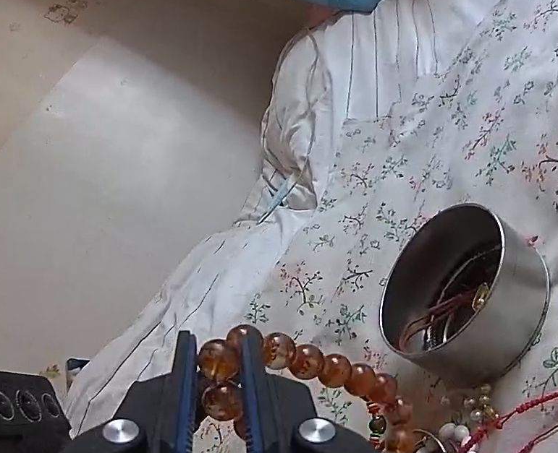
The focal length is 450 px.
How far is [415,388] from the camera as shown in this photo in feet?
0.903

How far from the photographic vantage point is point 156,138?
100.1cm

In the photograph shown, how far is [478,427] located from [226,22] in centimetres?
125.1

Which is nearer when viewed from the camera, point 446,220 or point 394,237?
point 446,220

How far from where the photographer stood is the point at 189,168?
39.34 inches

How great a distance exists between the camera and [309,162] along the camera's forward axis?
757 mm

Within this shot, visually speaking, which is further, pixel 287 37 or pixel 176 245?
pixel 287 37

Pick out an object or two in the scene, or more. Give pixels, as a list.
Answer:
- round tin [470, 303]
- amber bead bracelet [332, 372]

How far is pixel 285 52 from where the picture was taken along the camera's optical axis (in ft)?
3.294

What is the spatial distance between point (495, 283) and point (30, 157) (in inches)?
38.33

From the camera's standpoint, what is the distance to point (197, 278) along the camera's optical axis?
0.730 m

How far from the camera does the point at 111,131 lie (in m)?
0.971

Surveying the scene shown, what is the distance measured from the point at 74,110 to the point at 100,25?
0.993 ft

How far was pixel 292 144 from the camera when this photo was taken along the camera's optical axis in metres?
0.840

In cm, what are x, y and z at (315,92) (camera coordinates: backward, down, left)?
(-82.5, -25.4, -7.3)

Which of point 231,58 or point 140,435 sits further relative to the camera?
point 231,58

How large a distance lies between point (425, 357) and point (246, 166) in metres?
0.864

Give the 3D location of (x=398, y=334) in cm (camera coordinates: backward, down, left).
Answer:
(-26.3, 6.5, -7.5)
